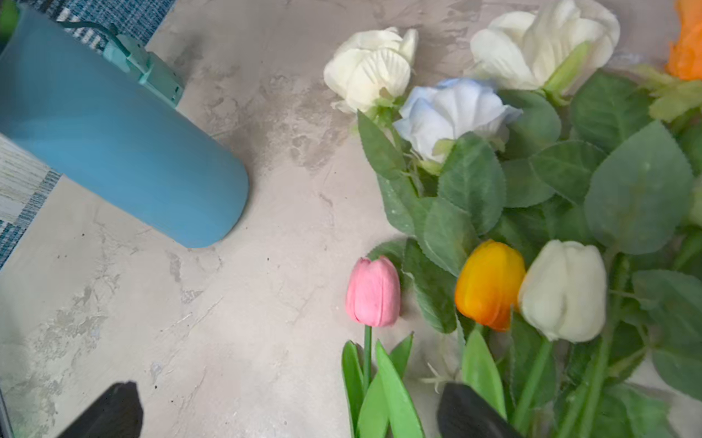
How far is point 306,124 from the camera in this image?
0.366 metres

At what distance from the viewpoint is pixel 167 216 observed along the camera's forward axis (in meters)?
0.301

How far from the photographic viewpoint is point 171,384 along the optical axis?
1.067 feet

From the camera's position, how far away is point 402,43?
0.299 m

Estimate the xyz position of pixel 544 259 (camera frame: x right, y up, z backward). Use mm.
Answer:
(96, -18, -212)

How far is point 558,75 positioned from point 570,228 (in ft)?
0.307

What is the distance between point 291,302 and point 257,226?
3.15 inches

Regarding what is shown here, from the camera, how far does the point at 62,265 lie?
442 millimetres

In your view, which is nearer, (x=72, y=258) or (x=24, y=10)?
(x=24, y=10)

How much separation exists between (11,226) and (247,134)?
0.490m

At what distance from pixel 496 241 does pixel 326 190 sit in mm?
144

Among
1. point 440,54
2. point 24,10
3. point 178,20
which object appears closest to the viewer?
point 24,10

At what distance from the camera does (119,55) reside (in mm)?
385

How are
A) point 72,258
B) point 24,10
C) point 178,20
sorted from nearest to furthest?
1. point 24,10
2. point 72,258
3. point 178,20

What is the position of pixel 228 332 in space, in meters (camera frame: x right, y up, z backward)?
(-0.110, -0.094, -0.322)

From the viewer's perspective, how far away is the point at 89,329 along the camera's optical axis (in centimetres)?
38.6

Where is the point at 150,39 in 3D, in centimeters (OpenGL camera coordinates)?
(-32.7, 27.3, -54.5)

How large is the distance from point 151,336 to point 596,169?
379 mm

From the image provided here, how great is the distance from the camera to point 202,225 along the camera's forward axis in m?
0.326

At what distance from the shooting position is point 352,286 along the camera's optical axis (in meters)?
0.260

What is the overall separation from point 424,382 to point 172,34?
55.6cm

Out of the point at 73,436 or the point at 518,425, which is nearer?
the point at 73,436

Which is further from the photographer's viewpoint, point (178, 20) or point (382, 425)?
point (178, 20)
